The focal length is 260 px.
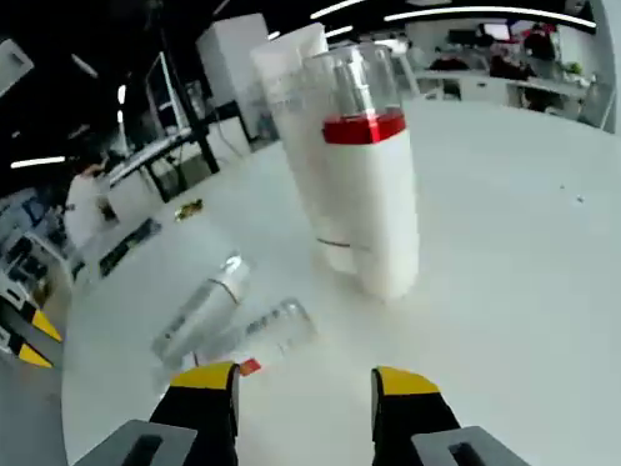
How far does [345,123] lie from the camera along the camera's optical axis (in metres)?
0.128

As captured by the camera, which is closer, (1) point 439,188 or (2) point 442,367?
(2) point 442,367

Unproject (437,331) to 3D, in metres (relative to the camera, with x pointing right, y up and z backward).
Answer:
(0.084, -0.064, -0.150)

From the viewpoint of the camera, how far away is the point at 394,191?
5.62 inches

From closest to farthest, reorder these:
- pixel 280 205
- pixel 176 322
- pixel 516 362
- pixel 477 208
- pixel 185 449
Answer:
pixel 185 449
pixel 516 362
pixel 176 322
pixel 477 208
pixel 280 205

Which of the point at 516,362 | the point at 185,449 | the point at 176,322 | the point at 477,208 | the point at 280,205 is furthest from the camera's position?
the point at 280,205

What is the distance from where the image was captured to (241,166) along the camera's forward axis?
0.605m

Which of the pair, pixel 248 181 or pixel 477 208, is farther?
pixel 248 181

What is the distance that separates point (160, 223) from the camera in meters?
0.470

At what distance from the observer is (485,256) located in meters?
0.186

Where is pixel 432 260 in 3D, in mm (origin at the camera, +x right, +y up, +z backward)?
(102, -22, -202)

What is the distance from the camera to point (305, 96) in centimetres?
14.1

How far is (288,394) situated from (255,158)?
0.581 m

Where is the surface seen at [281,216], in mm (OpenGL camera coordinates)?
(-36, 21, -335)

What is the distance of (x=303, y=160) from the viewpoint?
0.169 meters

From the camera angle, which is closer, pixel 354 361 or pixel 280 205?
pixel 354 361

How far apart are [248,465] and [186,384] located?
8.6 centimetres

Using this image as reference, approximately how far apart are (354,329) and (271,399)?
2.90 inches

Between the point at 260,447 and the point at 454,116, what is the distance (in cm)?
69.8

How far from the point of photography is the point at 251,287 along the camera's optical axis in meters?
0.238

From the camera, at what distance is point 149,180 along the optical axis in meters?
1.520

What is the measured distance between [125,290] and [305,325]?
0.287 m
